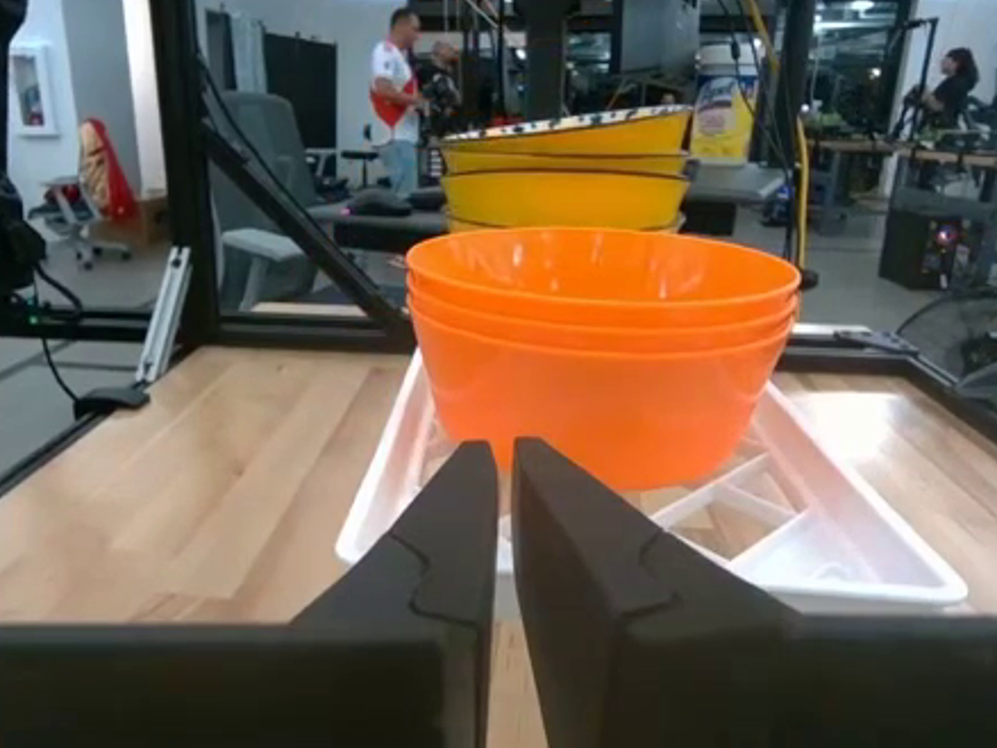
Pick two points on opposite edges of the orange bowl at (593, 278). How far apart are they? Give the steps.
True span ≈ 10.2 cm
Edge pixels: (407, 267), (797, 288)
Span in pixels = √((797 − 407)² + (288 − 267)²) = 391 px
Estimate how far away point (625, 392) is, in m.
0.183
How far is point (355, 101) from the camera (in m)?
5.937
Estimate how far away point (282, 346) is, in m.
0.797
